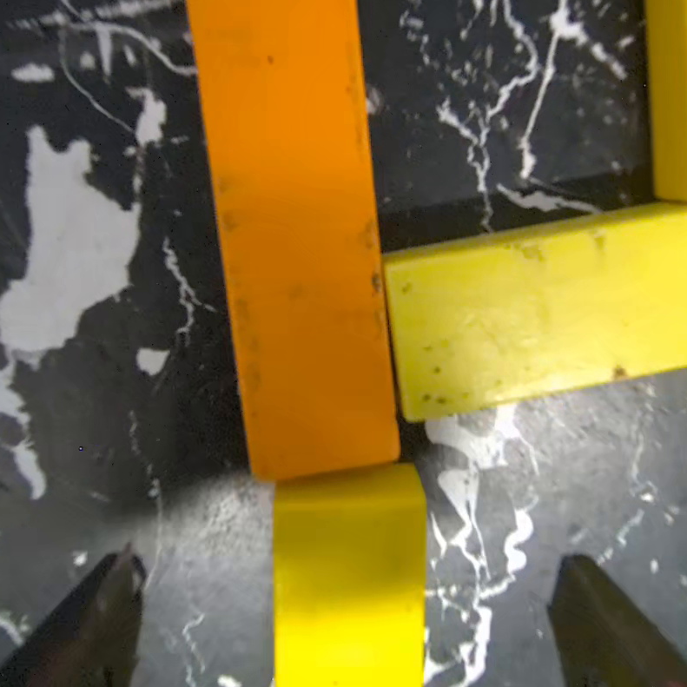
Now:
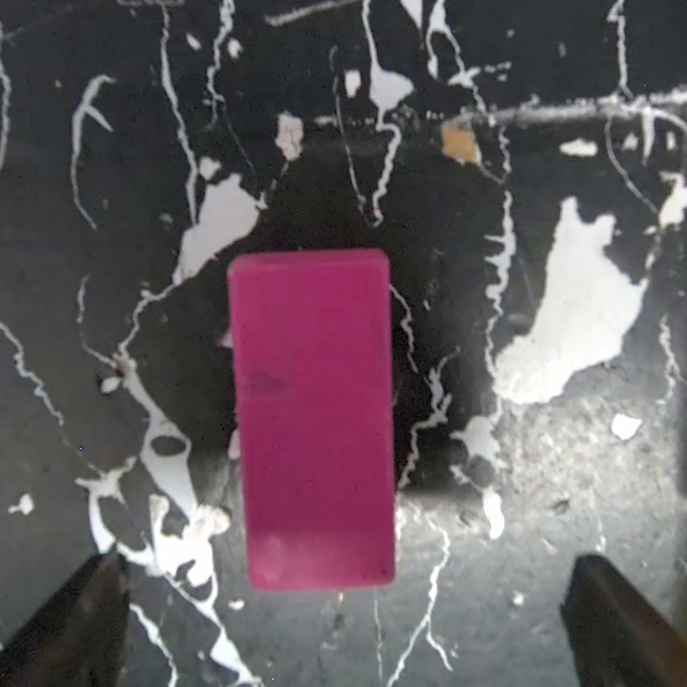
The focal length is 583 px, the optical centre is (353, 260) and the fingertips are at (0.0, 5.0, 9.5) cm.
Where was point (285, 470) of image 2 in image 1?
out of view
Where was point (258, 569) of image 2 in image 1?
out of view
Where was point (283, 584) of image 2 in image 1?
out of view
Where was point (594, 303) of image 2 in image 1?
[88, 235]
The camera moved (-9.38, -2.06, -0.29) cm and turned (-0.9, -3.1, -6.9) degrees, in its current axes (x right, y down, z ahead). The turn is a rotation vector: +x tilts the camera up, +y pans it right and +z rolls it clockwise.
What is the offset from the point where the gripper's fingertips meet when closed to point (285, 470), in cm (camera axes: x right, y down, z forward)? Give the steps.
In image 1: out of view, so can't triangulate
Estimated depth ~ 10.8 cm
Right of the camera ~ -1.3 cm
Down from the camera ~ 3.6 cm
Offset = (right, down, depth) - fingertips = (-1.3, 3.6, 10.8) - (0.0, 5.0, 9.5) = (-1.3, -1.4, 1.3) cm
Would the fingertips close on that exact spot? no
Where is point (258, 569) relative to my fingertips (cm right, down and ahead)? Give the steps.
In image 1: out of view, so can't triangulate
Estimated depth ~ 11.1 cm
Right of the camera ~ -1.8 cm
Down from the camera ~ 5.5 cm
Offset = (right, down, depth) - fingertips = (-1.8, 5.5, 11.1) - (0.0, 5.0, 9.5) = (-1.8, 0.5, 1.6) cm
Would the fingertips close on that exact spot? maybe
